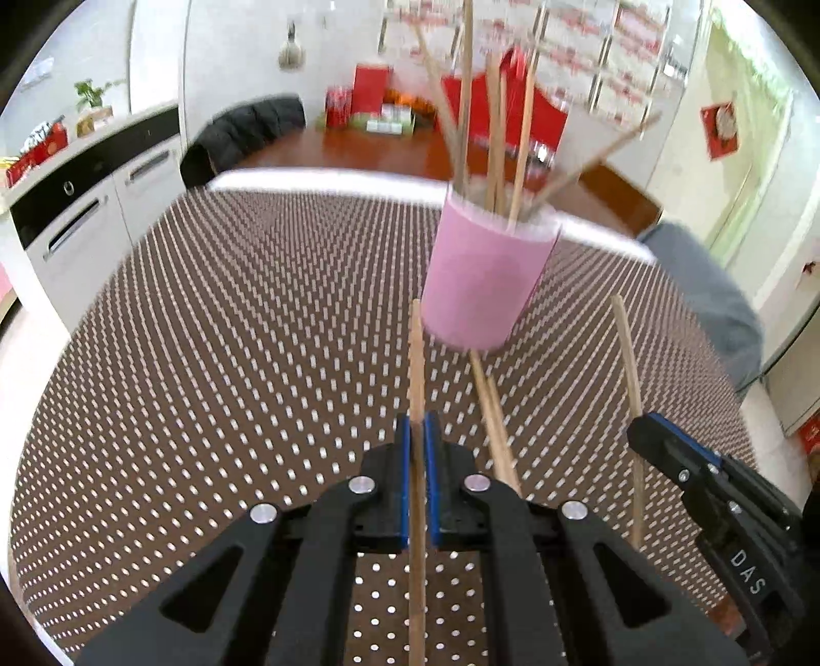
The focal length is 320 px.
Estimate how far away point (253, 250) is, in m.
0.28
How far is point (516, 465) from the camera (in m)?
0.18
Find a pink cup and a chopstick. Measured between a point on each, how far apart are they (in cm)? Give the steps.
Pink cup: pixel (485, 271), depth ≈ 18.8 cm
Chopstick: pixel (536, 206), depth ≈ 19.6 cm
Offset across the image ≈ 6.8 cm
Depth offset = 19.6 - 18.8 = 0.8 cm
Straight-line distance = √(offset across the image² + depth offset²) = √(6.8² + 0.8²) = 6.8 cm
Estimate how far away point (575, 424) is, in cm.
20.6
